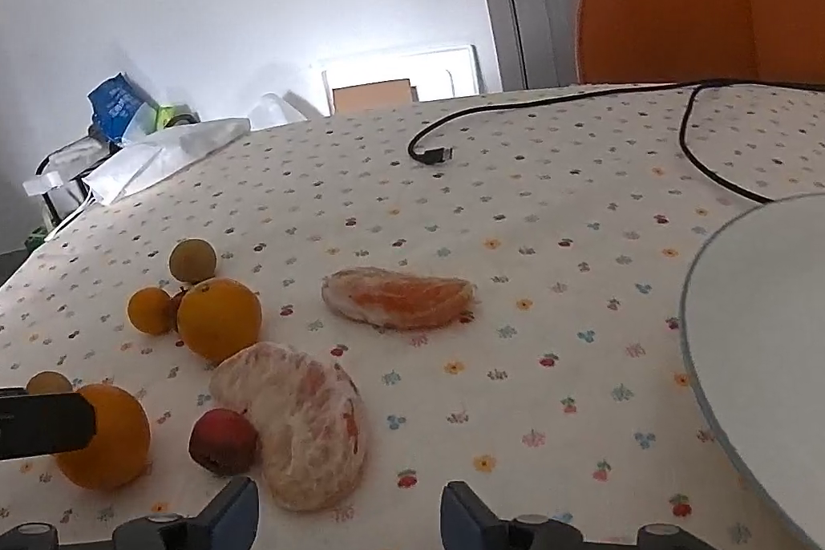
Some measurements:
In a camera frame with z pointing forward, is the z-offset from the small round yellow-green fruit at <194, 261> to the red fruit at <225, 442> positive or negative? negative
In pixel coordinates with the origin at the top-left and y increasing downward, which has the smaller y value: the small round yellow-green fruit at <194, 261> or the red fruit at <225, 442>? the small round yellow-green fruit
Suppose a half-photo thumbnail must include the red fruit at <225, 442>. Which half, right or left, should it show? left
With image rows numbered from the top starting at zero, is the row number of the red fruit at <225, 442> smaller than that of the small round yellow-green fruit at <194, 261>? no
